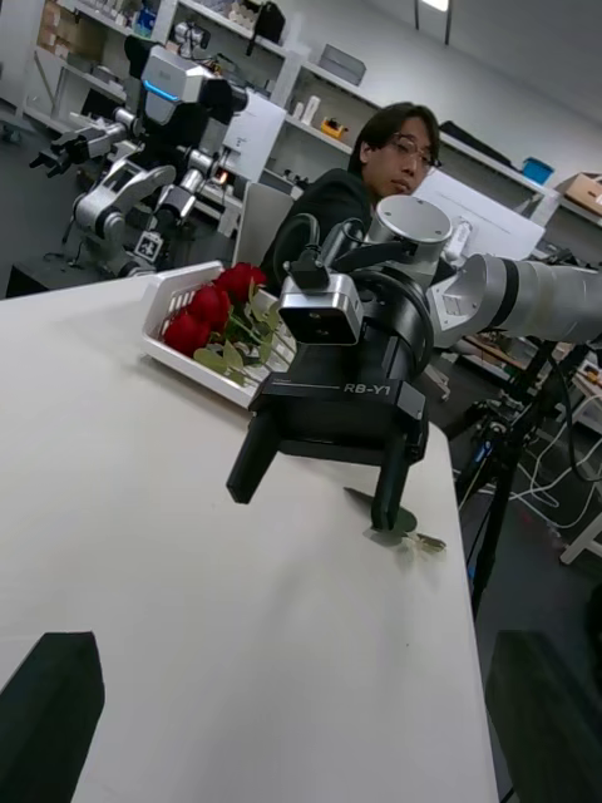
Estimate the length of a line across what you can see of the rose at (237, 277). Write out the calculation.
Real span ≈ 5.2 cm
Edges: (228, 268), (248, 289)
Span in the image = √((248 − 228)² + (289 − 268)²) = 29 px
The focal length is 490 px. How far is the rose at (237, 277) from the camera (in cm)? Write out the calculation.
Distance from the camera = focal length × real span / span in the image = 490 × 5.2 / 29 = 87.9 cm
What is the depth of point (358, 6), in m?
5.111
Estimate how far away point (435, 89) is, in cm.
517.7
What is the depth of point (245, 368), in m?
0.832
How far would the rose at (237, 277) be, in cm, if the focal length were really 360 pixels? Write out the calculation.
Distance from the camera = focal length × real span / span in the image = 360 × 5.2 / 29 = 64.6 cm
